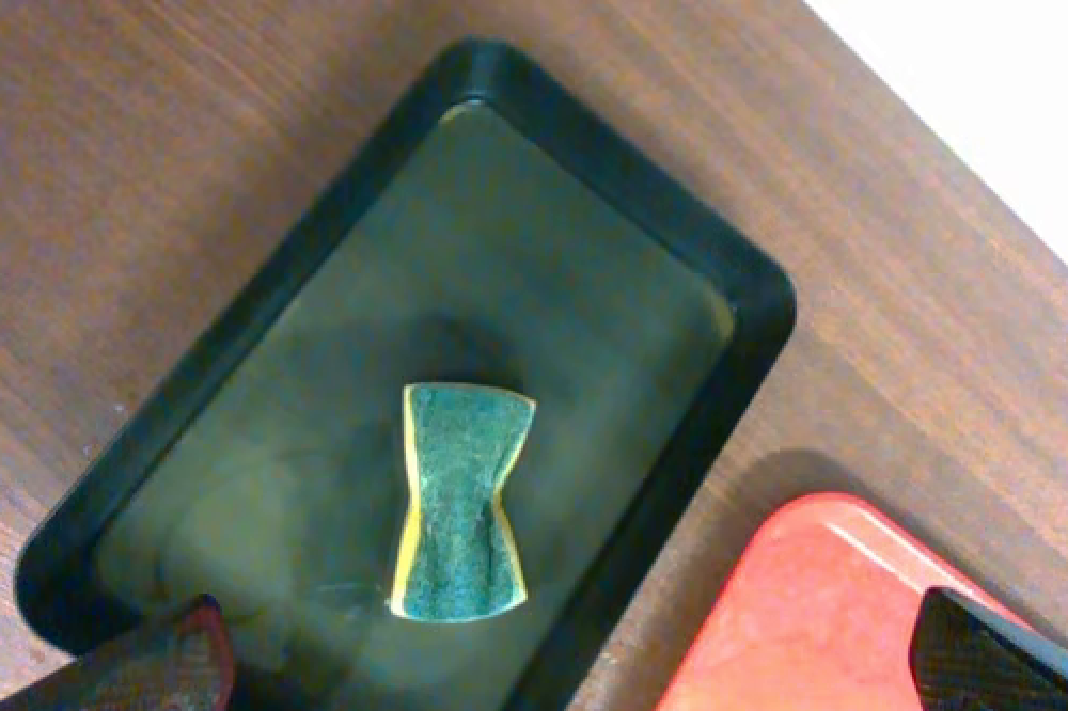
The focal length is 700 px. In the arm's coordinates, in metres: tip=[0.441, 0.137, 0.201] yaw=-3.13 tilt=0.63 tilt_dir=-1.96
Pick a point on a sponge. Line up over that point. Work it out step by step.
Sponge: pixel (468, 419)
Spot straight below the gripper: (442, 527)
Error right in the picture ≈ 0.008 m
Error up in the picture ≈ 0.042 m
Picture right, in the arm's axes = (cos(yaw), sin(yaw)) = (cos(-3.13), sin(-3.13)) = (-1.000, -0.012)
Picture up, in the arm's axes = (-sin(yaw), cos(yaw)) = (0.012, -1.000)
Move = error right * picture right + error up * picture up = 0.008 * (-1.000, -0.012) + 0.042 * (0.012, -1.000) = (-0.007, -0.042) m
Target = tip + move = (0.441, 0.137) + (-0.007, -0.042) = (0.434, 0.095) m
Length of the move = sqrt((-0.007)^2 + (-0.042)^2) = 0.043 m
Lined up already (within 0.02 m)? 0.043 >= 0.02, so no
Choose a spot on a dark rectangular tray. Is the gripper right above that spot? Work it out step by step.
Dark rectangular tray: pixel (500, 259)
Spot straight below the gripper: (442, 527)
Error right in the picture ≈ 0.024 m
Error up in the picture ≈ 0.117 m
Picture right, in the arm's axes = (cos(yaw), sin(yaw)) = (cos(-3.13), sin(-3.13)) = (-1.000, -0.012)
Picture up, in the arm's axes = (-sin(yaw), cos(yaw)) = (0.012, -1.000)
Move = error right * picture right + error up * picture up = 0.024 * (-1.000, -0.012) + 0.117 * (0.012, -1.000) = (-0.023, -0.117) m
Target = tip + move = (0.441, 0.137) + (-0.023, -0.117) = (0.418, 0.020) m
Length of the move = sqrt((-0.023)^2 + (-0.117)^2) = 0.119 m
Lined up (within 0.02 m)? 0.119 >= 0.02, so no
